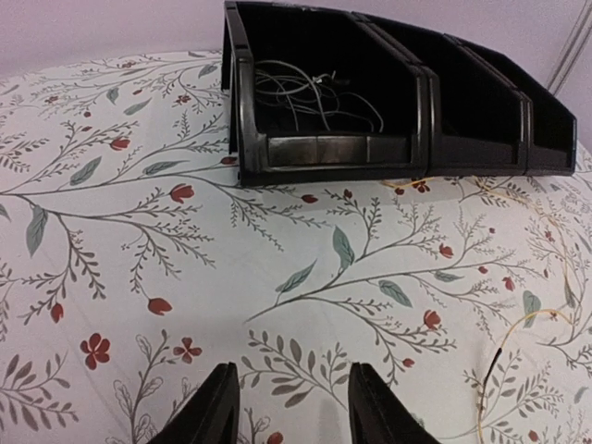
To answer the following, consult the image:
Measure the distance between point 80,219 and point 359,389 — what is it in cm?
17.4

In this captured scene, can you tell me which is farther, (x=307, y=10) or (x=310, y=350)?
(x=307, y=10)

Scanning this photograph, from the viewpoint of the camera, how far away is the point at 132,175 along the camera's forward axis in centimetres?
18.9

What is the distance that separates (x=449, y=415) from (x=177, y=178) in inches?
8.26

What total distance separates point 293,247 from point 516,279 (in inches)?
6.43

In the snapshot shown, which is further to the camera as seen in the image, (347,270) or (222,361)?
(347,270)

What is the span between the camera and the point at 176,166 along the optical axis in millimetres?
200

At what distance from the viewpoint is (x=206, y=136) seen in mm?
224

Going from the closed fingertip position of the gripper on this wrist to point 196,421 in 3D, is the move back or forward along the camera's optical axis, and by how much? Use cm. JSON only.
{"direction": "back", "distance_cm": 3.3}

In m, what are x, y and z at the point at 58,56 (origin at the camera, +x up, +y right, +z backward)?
(0.209, -0.305, -0.295)

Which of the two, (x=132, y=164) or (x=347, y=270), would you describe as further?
(x=132, y=164)

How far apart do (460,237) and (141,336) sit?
0.677 ft

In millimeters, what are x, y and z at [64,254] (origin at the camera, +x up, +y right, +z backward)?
(-21, -129, -145)

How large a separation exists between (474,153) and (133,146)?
0.824ft

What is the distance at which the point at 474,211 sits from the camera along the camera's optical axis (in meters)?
0.222

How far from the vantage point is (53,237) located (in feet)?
0.490

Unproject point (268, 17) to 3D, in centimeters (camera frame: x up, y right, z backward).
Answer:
(17.5, -2.1, -23.7)

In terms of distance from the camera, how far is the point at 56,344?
0.377 ft

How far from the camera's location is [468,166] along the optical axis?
204mm

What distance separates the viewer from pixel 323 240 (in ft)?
0.593

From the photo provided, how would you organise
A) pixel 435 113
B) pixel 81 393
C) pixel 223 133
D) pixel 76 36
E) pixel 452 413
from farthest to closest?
pixel 76 36 > pixel 223 133 > pixel 435 113 > pixel 452 413 > pixel 81 393

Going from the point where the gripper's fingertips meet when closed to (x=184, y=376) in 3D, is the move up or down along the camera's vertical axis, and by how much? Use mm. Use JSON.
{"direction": "down", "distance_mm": 18}

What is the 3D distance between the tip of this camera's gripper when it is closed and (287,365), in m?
0.043

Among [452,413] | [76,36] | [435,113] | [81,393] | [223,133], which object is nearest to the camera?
[81,393]

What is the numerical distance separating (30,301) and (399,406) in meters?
0.175

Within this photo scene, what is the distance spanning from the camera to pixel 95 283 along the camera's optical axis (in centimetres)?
14.0

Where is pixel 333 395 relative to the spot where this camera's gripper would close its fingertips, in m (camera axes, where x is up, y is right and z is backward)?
(-0.029, 0.018, -0.033)
